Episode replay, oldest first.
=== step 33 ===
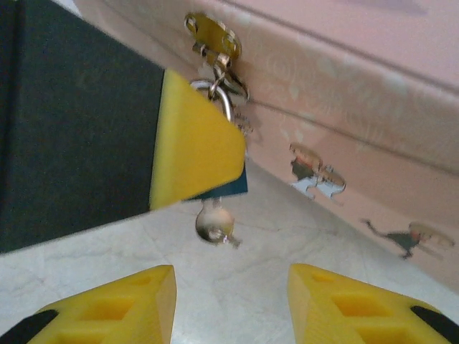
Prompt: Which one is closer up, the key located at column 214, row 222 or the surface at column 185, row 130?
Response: The surface at column 185, row 130.

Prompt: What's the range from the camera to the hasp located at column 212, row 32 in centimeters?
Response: 8.9cm.

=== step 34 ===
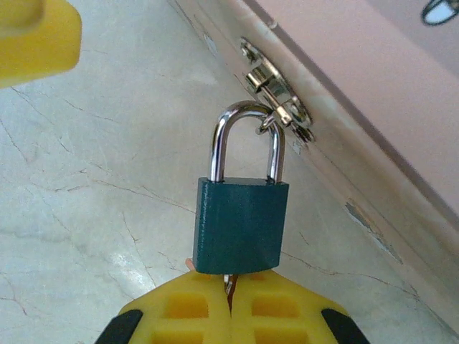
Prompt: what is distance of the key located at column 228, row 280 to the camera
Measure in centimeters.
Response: 7.7cm.

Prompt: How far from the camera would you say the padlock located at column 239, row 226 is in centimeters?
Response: 7.2cm.

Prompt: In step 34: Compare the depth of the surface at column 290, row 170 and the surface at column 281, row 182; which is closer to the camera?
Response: The surface at column 281, row 182.

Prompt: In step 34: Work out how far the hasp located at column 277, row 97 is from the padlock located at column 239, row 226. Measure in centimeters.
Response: 3.3cm.

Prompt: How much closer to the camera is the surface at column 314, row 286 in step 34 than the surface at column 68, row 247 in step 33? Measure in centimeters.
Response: 11.7cm.

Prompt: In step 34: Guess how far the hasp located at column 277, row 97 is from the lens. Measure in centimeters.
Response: 6.7cm.

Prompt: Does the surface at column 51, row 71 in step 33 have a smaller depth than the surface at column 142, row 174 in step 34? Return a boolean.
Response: True

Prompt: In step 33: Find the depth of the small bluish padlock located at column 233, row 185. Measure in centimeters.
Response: 9.8cm.

